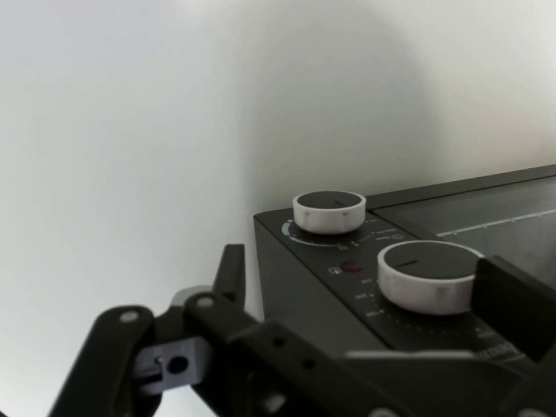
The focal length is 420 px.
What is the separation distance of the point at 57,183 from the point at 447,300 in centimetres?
22.8

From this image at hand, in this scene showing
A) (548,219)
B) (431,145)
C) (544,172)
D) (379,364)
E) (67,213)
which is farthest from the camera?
(544,172)

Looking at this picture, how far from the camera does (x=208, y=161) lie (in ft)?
0.950

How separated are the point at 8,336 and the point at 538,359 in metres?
0.288

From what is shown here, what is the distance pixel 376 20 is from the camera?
31.5cm

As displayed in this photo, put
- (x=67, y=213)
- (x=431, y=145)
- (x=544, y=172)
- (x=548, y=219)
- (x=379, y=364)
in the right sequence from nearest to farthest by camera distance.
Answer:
(x=379, y=364)
(x=67, y=213)
(x=548, y=219)
(x=431, y=145)
(x=544, y=172)

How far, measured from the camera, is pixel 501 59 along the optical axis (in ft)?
1.188

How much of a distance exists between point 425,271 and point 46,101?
0.752 ft

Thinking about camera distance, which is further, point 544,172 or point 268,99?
point 544,172

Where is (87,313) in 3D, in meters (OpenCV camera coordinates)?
(-0.125, 0.069, 0.279)

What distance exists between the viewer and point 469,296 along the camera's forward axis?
0.157 m

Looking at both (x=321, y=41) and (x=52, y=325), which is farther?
(x=321, y=41)

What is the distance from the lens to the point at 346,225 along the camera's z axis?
0.754 feet

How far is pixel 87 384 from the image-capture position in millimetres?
85

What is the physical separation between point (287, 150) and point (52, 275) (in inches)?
6.91

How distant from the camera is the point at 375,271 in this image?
196mm

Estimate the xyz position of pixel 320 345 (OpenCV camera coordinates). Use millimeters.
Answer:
(21, 66, 206)

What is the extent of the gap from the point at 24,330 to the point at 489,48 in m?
0.406

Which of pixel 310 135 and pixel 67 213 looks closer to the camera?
pixel 67 213

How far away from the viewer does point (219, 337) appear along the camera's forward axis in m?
0.099

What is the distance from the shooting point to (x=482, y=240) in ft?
0.851

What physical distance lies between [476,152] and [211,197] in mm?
235

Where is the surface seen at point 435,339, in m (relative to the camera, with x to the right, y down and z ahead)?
(0.055, 0.045, 0.147)
